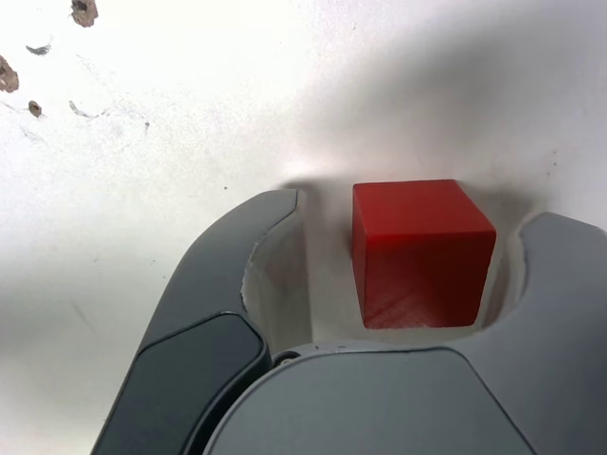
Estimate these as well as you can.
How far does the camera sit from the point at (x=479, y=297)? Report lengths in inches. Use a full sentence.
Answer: The point at (x=479, y=297) is at a depth of 4.9 inches.
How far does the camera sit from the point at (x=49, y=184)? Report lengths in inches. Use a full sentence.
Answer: The point at (x=49, y=184) is at a depth of 5.8 inches.
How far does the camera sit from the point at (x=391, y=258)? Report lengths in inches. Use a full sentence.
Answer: The point at (x=391, y=258) is at a depth of 4.6 inches.
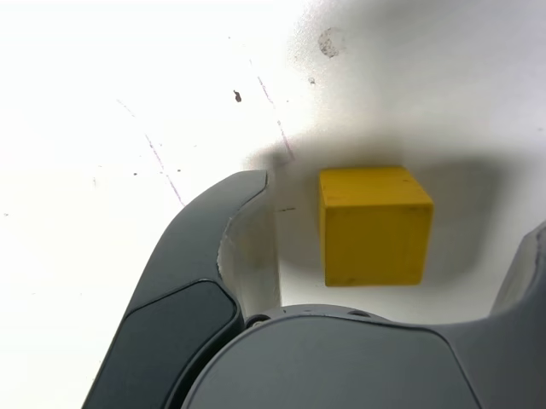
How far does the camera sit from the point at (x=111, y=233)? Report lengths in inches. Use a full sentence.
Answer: The point at (x=111, y=233) is at a depth of 7.1 inches.
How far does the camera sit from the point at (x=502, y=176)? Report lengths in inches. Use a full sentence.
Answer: The point at (x=502, y=176) is at a depth of 5.8 inches.
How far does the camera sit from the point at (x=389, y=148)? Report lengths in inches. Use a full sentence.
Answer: The point at (x=389, y=148) is at a depth of 5.7 inches.
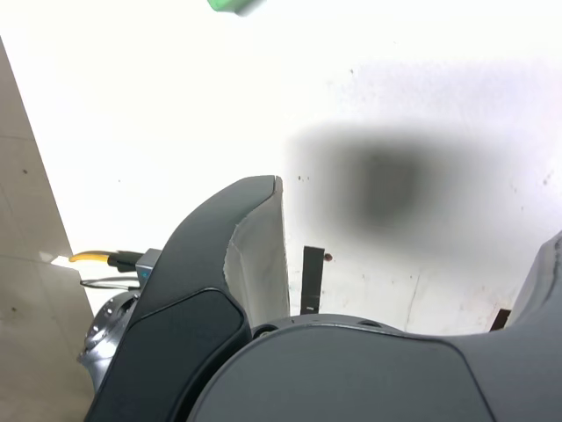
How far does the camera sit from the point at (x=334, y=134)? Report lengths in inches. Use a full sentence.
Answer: The point at (x=334, y=134) is at a depth of 10.8 inches.
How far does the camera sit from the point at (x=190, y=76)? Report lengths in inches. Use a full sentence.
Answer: The point at (x=190, y=76) is at a depth of 10.8 inches.
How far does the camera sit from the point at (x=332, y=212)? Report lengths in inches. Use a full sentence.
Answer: The point at (x=332, y=212) is at a depth of 12.2 inches.
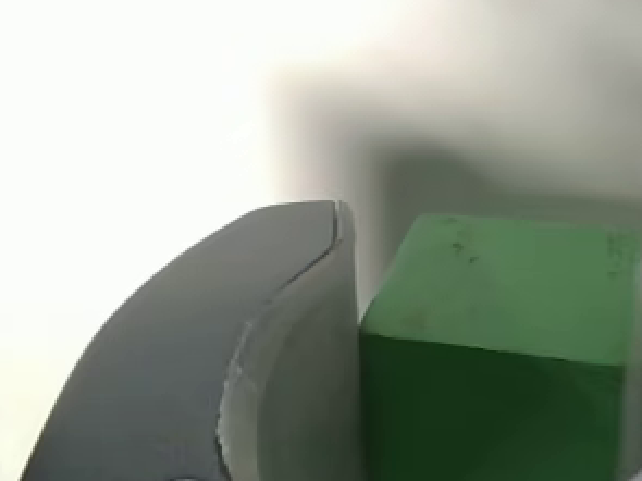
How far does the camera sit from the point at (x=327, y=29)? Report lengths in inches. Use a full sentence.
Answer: The point at (x=327, y=29) is at a depth of 6.7 inches.
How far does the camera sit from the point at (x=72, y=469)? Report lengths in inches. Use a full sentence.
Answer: The point at (x=72, y=469) is at a depth of 3.1 inches.
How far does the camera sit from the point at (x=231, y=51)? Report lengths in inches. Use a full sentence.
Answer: The point at (x=231, y=51) is at a depth of 7.1 inches.
